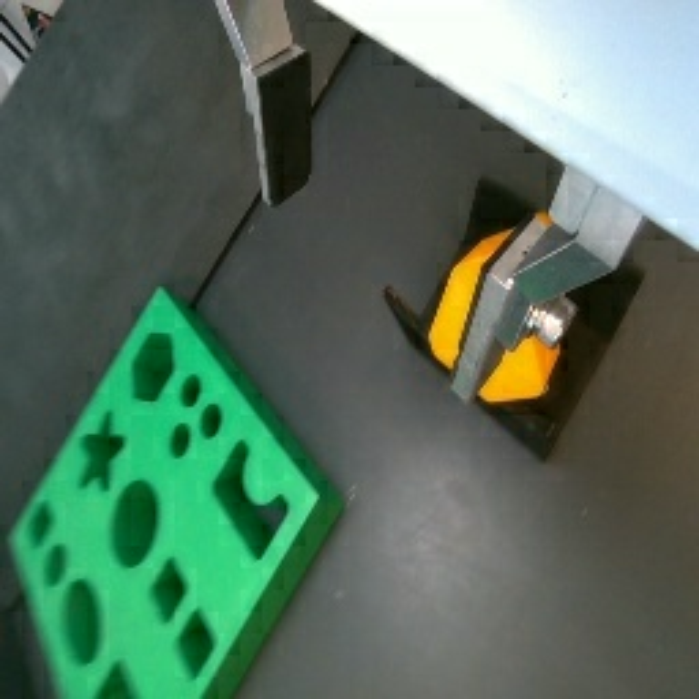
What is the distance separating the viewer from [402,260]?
14.55 inches

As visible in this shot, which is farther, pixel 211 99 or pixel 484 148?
pixel 211 99

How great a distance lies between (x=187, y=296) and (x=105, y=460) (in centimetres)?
14.2

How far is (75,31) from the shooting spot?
0.38 m

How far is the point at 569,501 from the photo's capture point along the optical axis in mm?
280

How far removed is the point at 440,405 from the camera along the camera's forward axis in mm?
327

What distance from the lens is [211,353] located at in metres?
0.37

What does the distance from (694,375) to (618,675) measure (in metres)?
0.15

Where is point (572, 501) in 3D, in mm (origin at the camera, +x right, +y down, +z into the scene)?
(152, 73, 279)

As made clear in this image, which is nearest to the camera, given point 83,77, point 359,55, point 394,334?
point 394,334

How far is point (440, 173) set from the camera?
1.232 ft

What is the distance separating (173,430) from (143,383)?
6.9 centimetres

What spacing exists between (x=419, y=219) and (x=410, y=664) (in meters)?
0.26

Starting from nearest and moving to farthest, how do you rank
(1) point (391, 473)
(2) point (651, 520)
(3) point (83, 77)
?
(2) point (651, 520)
(1) point (391, 473)
(3) point (83, 77)

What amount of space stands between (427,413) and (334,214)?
172 millimetres

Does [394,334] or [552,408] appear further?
[394,334]

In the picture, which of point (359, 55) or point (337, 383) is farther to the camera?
point (359, 55)

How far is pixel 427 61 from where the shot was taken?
0.08 metres

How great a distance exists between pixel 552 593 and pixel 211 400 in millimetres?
268

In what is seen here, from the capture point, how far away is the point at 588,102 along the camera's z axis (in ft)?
0.21

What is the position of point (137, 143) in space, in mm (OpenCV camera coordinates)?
(-194, -150, 405)

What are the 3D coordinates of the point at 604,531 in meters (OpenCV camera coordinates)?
(0.167, 0.085, 0.268)

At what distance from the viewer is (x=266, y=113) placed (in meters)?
0.14
